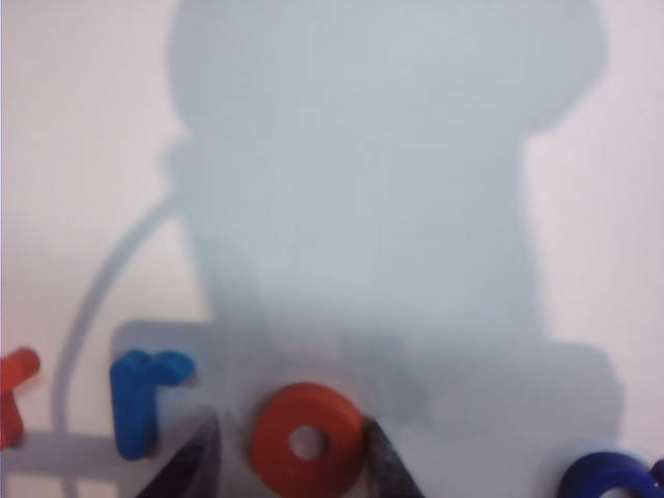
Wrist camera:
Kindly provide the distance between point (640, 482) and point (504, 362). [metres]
About 0.033 m
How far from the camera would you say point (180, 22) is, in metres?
About 0.081 m
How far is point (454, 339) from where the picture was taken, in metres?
About 0.088 m
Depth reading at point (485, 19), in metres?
About 0.077 m
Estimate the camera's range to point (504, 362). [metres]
About 0.088 m
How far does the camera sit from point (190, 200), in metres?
About 0.087 m
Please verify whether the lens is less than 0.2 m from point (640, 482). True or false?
True
